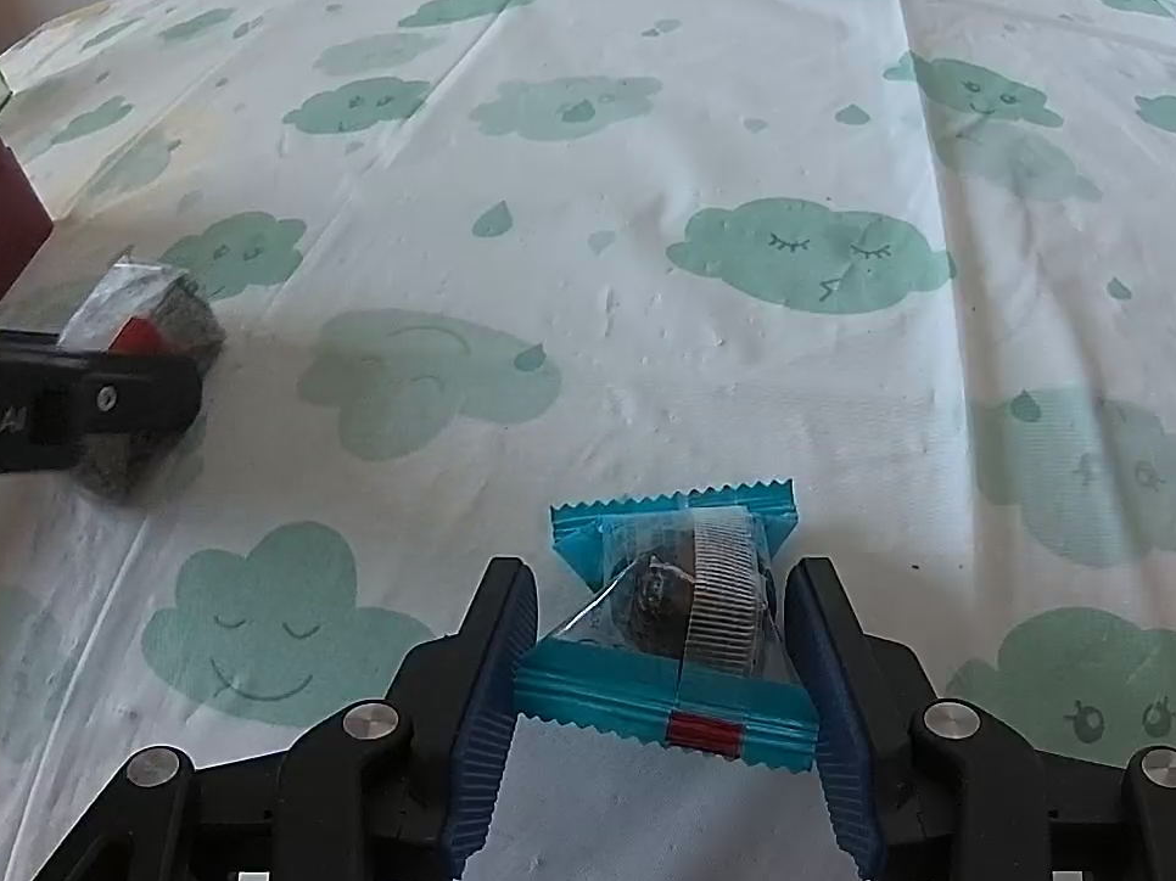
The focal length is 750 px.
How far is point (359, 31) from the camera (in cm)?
32.5
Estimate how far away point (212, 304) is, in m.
0.195
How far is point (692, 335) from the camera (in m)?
0.172
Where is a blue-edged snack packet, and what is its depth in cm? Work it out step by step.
Location: (677, 655)
Opposite edges: (530, 651), (780, 626)
Span in pixels = sqrt((780 - 530)^2 + (651 - 626)^2) = 251 px
Real span: about 3.6 cm
Depth = focal length * real span / span in pixels = 750 * 3.6 / 251 = 10.8 cm
